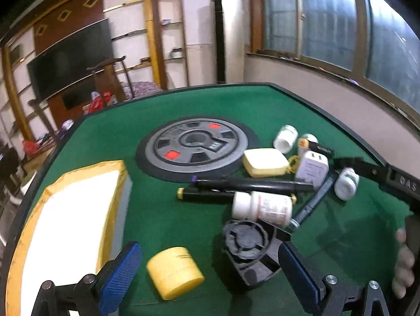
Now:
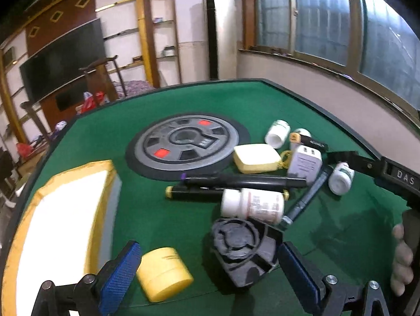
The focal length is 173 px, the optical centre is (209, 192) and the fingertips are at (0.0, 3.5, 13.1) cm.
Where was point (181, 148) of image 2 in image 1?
[192, 151]
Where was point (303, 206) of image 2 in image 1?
[310, 210]
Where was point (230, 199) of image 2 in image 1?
[240, 202]
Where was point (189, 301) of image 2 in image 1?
[198, 300]
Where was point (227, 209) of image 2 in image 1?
[237, 211]
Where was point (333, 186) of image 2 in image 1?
[338, 192]
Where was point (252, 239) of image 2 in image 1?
[261, 240]
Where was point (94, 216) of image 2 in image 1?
[107, 215]
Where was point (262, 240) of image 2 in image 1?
[271, 242]
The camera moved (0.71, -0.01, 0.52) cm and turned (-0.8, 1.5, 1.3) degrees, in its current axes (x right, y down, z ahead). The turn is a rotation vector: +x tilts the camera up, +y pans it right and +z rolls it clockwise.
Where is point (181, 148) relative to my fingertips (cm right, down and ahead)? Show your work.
In image 1: (192, 151)
Lens distortion: small
Corrected for the turn = (192, 151) rotated by (0.8, -1.5, -1.3) degrees = (186, 149)
Shift in x = 186 − 181 = 5 px, too small to triangulate
Depth ≈ 28.6 cm
Right of the camera ≈ -4.7 cm
Down from the camera ≈ -7.5 cm
Offset = (right, down, depth) − fingertips = (-4.7, -7.5, 28.6) − (0.0, 3.5, 13.1) = (-4.7, -11.0, 15.5) cm
Is that point where the fingertips would close? no
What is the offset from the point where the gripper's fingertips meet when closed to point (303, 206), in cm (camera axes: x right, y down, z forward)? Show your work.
In image 1: (310, 210)
Lens distortion: too large to triangulate
Depth ≈ 18.7 cm
Right of the camera ≈ 11.4 cm
Down from the camera ≈ 1.7 cm
Offset = (right, down, depth) − fingertips = (11.4, 1.7, 18.7) − (0.0, 3.5, 13.1) = (11.4, -1.8, 5.6) cm
Is that point where the fingertips would close? no
